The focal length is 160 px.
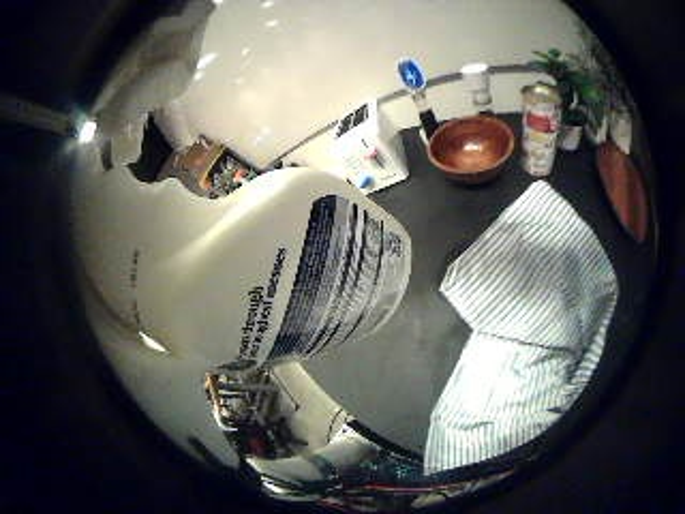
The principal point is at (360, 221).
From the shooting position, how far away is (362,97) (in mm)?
588

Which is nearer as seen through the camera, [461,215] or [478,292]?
[478,292]

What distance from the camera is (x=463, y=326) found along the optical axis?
8.40 inches

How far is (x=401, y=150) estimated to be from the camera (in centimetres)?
49.1

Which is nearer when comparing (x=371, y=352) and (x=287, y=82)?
(x=371, y=352)

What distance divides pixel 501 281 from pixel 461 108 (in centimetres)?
55.7

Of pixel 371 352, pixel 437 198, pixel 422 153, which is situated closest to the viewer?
pixel 371 352

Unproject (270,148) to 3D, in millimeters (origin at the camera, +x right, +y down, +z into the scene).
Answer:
(-779, -559, 1134)

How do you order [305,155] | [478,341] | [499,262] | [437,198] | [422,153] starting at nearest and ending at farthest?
[478,341]
[499,262]
[437,198]
[422,153]
[305,155]

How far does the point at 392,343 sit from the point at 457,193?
14.05 inches

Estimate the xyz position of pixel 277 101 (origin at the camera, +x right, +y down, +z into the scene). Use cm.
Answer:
(-50.6, -65.8, 71.3)

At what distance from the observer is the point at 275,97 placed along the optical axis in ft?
2.255

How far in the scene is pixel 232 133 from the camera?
41.84 inches

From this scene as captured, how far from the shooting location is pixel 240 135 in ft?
3.509

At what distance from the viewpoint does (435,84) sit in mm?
410

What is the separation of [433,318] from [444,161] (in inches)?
13.60

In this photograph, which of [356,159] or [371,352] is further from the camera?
[356,159]

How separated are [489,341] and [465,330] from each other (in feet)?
0.157

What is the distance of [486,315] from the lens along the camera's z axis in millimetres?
193

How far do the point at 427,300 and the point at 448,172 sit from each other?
0.254m

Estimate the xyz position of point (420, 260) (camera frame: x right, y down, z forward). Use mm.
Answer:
(117, 92, 326)

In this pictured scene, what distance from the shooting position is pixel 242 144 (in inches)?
45.98

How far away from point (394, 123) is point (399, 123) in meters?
0.019
